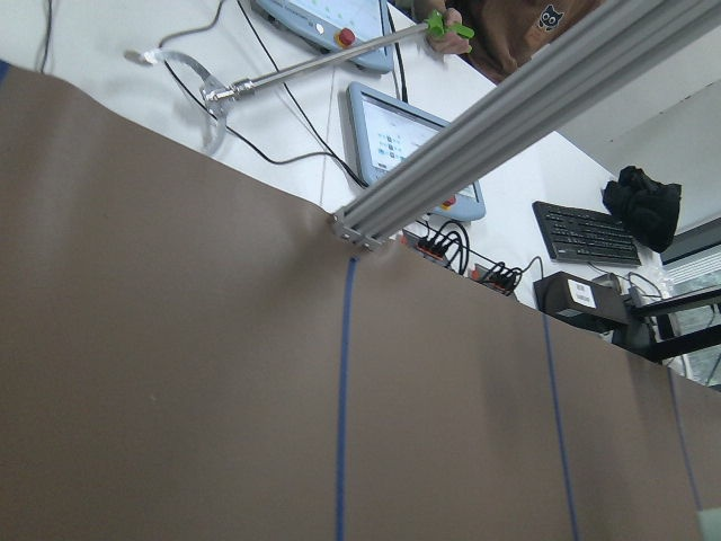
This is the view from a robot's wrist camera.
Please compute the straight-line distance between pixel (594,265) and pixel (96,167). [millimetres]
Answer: 1147 mm
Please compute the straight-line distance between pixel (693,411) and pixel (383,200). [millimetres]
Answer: 920 mm
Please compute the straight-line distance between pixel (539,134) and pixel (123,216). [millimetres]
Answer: 403 mm
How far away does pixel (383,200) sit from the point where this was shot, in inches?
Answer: 23.2 in
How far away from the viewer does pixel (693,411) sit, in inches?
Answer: 43.1 in
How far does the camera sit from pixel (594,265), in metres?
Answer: 1.290 m
